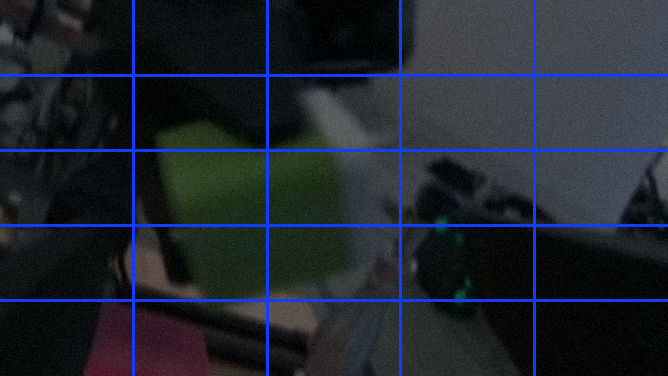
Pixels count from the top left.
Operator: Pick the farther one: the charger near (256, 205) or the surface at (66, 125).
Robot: the surface at (66, 125)
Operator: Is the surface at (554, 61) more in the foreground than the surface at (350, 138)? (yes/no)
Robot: no
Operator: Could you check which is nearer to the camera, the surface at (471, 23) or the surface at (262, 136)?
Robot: the surface at (262, 136)
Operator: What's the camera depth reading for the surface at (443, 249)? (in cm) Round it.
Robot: 383cm
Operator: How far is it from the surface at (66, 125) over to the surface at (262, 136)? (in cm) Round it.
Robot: 248cm
